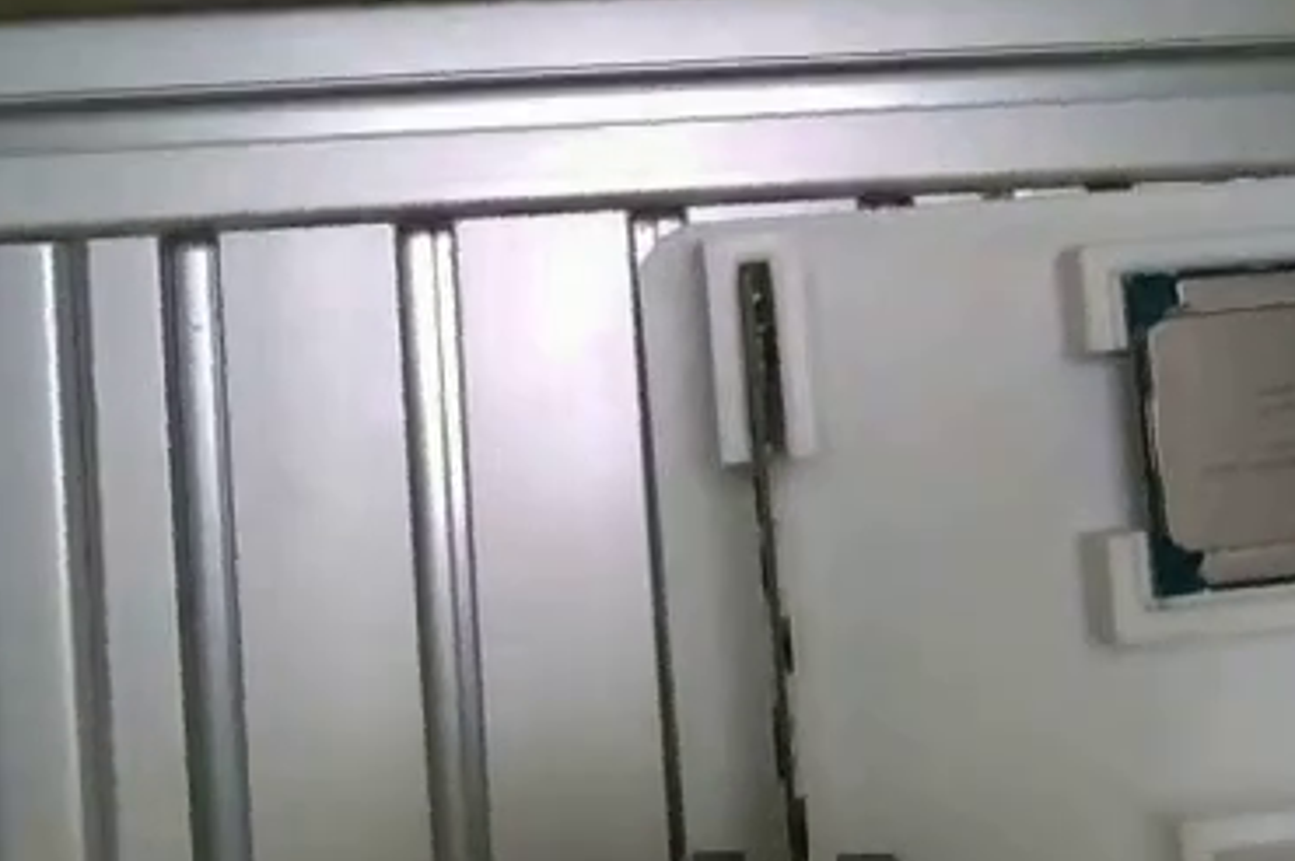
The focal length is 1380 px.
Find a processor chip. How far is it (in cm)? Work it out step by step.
Position in the image: (1275, 400)
Endpoints: (1260, 266), (1290, 583)
Apparent size = √((1290 − 1260)² + (583 − 266)²) = 318 px
Actual size ≈ 5.2 cm
Distance from the camera = focal length × actual size ÷ apparent size = 1380 × 5.2 ÷ 318 = 22.6 cm
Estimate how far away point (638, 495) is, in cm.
23.5
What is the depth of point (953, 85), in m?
0.243
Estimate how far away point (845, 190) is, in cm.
24.0
